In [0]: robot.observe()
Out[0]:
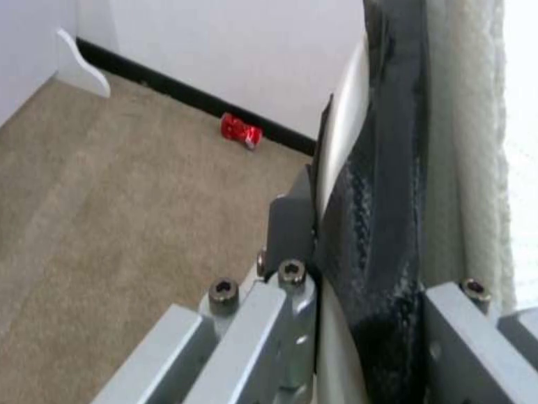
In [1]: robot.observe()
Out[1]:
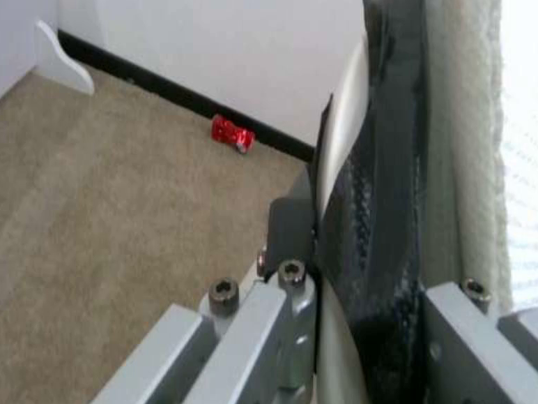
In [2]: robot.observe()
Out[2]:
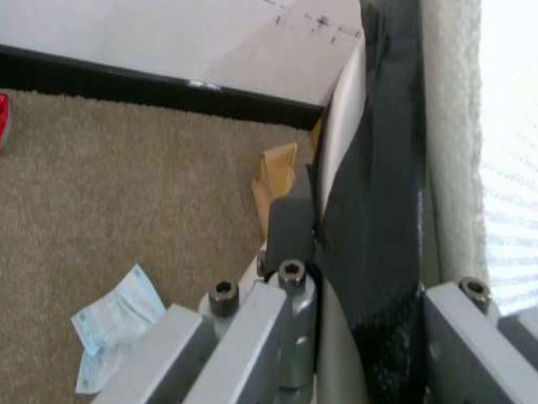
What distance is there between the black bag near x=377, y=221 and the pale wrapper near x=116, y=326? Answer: 42.5 centimeters.
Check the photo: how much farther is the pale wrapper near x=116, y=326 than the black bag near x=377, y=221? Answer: 34.7 centimeters.
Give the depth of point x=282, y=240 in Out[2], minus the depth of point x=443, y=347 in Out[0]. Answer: 3.5 centimeters.
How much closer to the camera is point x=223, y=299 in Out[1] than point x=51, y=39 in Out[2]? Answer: 40.3 centimeters.
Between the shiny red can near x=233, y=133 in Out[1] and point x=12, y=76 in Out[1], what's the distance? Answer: 54.8 centimeters.
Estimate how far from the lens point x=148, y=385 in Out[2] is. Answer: 6.7 centimeters.
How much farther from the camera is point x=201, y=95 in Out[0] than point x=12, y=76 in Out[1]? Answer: 29.8 centimeters.
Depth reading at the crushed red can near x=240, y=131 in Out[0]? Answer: 111.2 centimeters.
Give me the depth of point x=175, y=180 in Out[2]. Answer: 59.3 centimeters.
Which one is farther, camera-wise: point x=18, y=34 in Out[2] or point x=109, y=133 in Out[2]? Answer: Point x=109, y=133 in Out[2].
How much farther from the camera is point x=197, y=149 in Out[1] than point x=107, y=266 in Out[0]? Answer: 28.3 centimeters.
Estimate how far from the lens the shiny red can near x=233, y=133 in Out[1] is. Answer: 107.1 centimeters.
